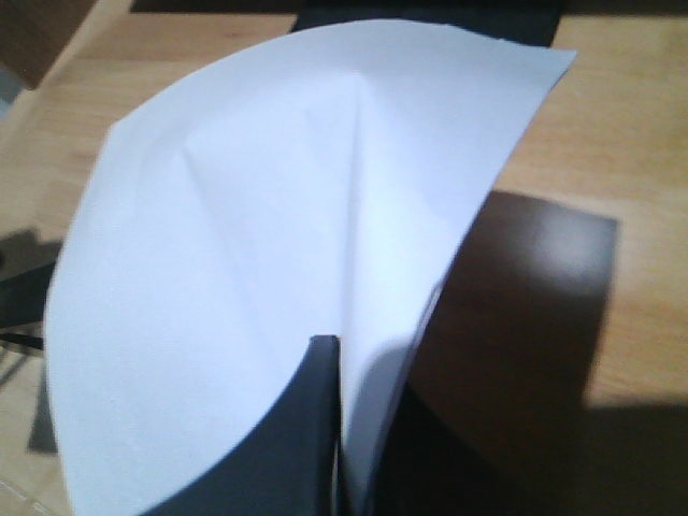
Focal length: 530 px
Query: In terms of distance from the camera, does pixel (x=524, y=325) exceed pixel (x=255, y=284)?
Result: Yes.
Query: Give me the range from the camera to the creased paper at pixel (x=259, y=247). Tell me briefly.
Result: Around 13.1 centimeters.
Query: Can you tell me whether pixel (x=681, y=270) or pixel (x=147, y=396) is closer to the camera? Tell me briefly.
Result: pixel (x=147, y=396)
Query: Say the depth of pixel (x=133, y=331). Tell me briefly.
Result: That's 14.1 centimeters.
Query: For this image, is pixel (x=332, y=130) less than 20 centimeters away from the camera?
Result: Yes.
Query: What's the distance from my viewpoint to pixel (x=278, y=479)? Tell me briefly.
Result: Roughly 6.6 centimeters from the viewpoint.
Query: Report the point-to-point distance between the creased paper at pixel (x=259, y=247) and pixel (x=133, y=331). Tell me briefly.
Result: Around 4.3 centimeters, point to point.
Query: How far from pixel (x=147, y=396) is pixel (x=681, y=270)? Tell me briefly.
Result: They're about 24.1 centimeters apart.
